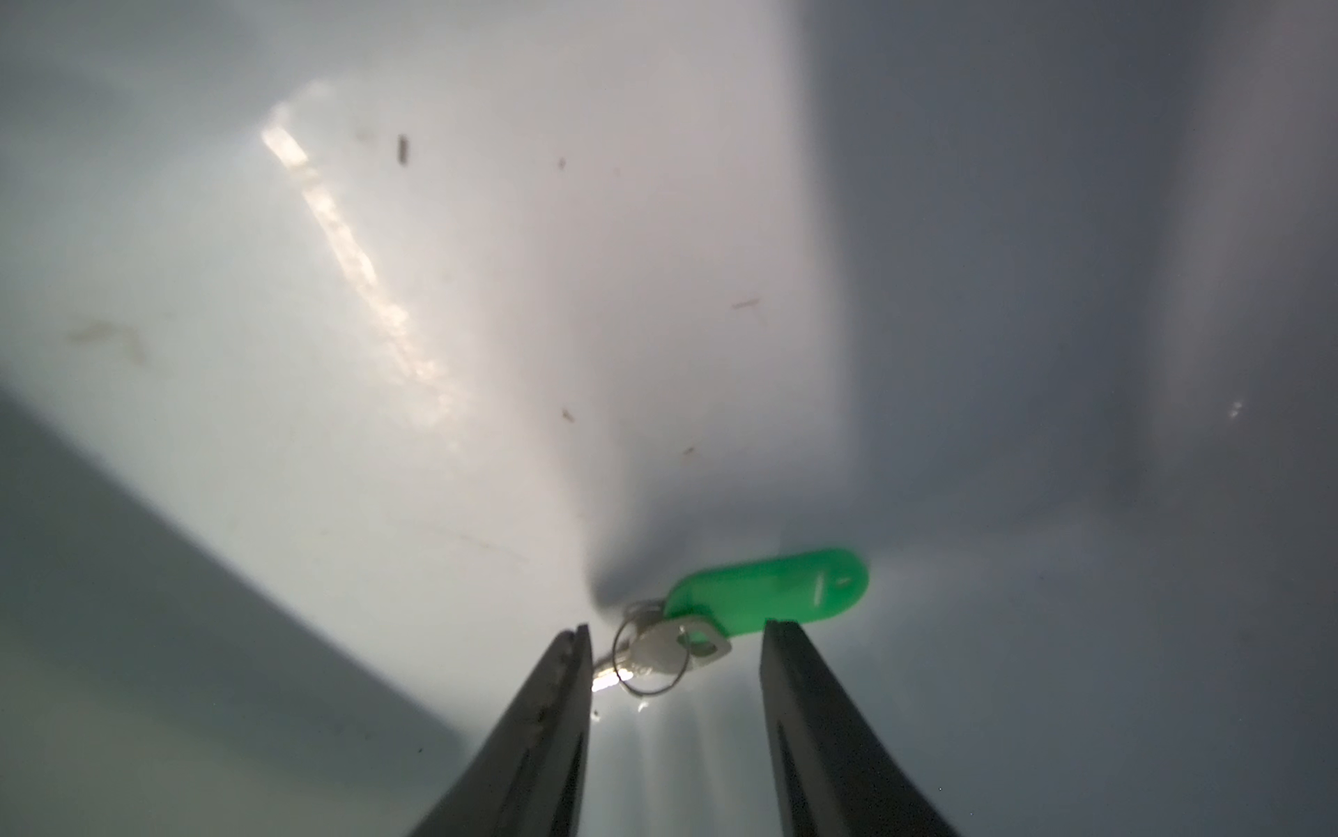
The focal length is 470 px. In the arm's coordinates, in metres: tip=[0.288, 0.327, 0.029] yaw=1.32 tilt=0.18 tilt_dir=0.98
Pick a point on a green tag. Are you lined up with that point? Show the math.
Green tag: at (769, 590)
Where the gripper would land: (676, 617)
Gap right in the picture ≈ 0.021 m
Gap up in the picture ≈ 0.005 m
Picture right, in the arm's axes = (cos(yaw), sin(yaw)) = (cos(1.32), sin(1.32)) = (0.248, 0.969)
Picture up, in the arm's axes = (-sin(yaw), cos(yaw)) = (-0.969, 0.248)
Move = gap right × picture right + gap up × picture up = 0.021 × (0.248, 0.969) + 0.005 × (-0.969, 0.248) = (0.000, 0.022) m
Target = tip + move = (0.288, 0.327) + (0.000, 0.022) = (0.288, 0.349) m
Distance to move = √(0.000² + 0.022²) = 0.022 m
Lined up (within 0.02 m)? 0.022 ≥ 0.02, so no
